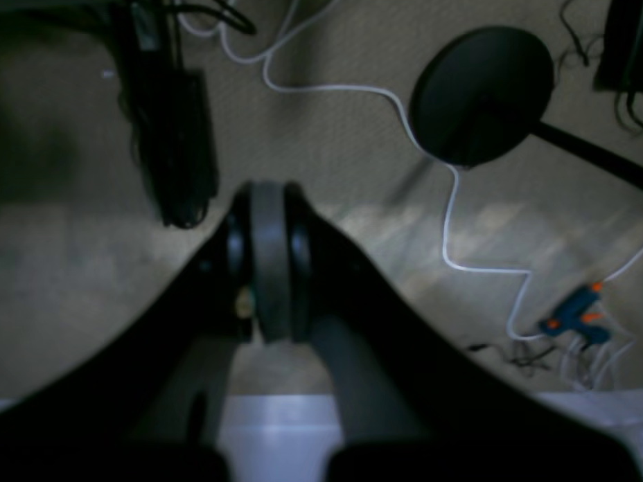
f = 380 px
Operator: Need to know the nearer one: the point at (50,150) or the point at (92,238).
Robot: point at (50,150)
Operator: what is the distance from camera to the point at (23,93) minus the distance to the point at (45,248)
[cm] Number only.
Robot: -6.0
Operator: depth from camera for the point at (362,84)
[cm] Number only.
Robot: 26.8
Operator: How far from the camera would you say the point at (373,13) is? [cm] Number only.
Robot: 24.3
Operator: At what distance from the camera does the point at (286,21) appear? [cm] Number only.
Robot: 23.7
